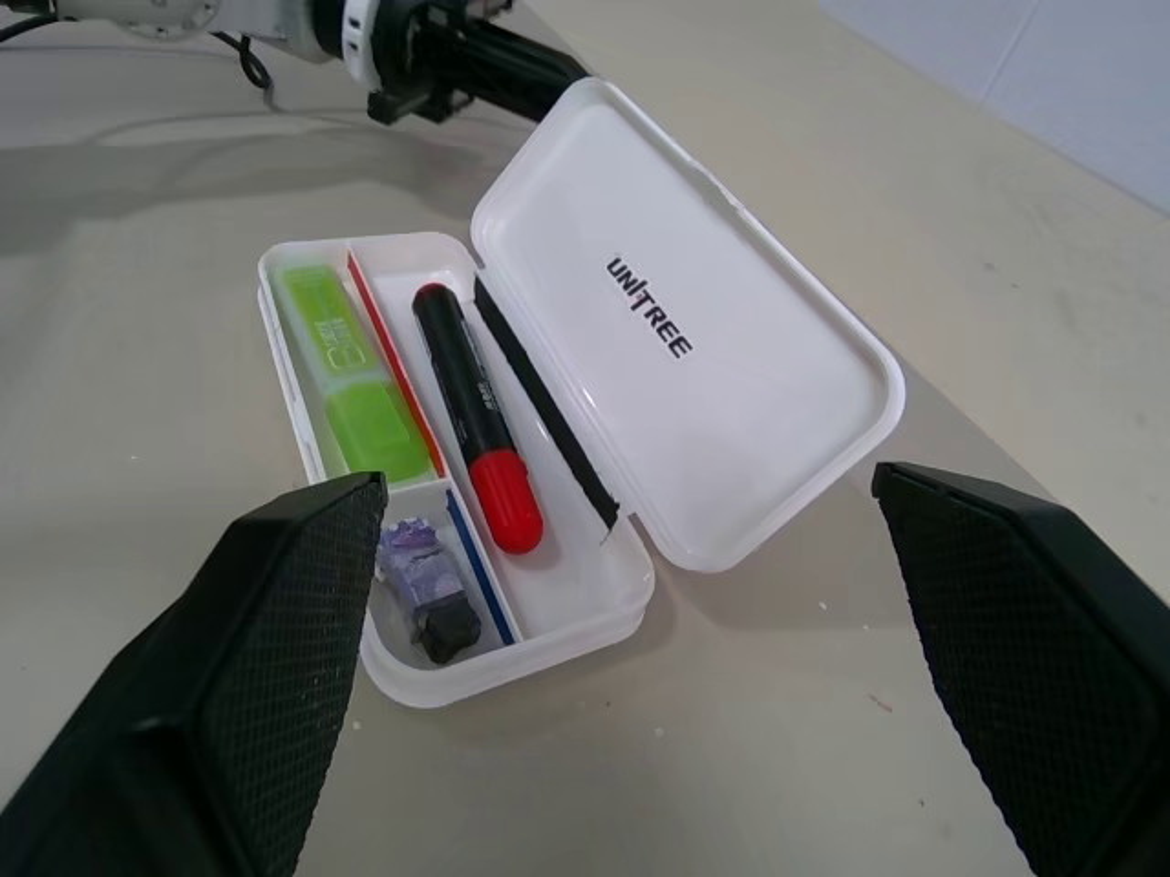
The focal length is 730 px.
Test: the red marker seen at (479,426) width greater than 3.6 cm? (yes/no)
No

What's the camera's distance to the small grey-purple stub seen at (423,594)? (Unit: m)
Around 0.214 m.

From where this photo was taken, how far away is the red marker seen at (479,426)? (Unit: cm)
It's about 26.1 cm away.

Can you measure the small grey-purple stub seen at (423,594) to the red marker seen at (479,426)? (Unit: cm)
~7.0 cm

